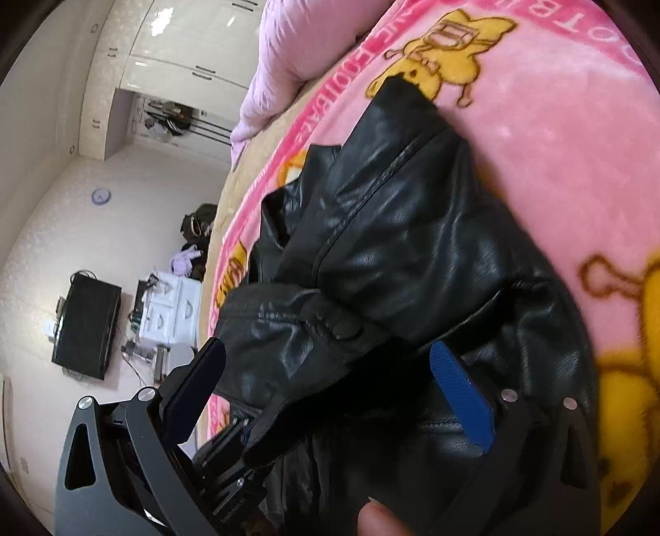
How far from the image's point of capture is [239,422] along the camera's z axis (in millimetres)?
185

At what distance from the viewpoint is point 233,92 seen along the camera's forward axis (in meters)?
1.90

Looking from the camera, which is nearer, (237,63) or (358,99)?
(358,99)

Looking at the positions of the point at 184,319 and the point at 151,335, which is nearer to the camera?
the point at 151,335

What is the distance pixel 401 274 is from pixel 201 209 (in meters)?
2.55

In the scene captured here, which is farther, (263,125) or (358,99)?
(263,125)

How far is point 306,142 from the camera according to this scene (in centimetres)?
40.8

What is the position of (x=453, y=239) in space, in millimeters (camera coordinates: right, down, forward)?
(67, -17, 124)

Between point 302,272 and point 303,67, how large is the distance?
667 millimetres

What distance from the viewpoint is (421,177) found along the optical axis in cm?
14.2

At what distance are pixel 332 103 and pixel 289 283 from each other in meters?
0.34

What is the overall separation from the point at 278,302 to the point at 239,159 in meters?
1.48

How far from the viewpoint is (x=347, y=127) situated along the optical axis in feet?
1.03

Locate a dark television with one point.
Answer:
[87,326]

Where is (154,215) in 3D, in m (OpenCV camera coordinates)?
(-1.844, -0.593, 2.178)

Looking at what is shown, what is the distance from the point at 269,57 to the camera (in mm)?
495

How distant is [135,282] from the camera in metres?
1.74

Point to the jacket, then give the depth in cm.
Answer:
(413, 248), 14.3 cm

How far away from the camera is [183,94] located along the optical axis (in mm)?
1754
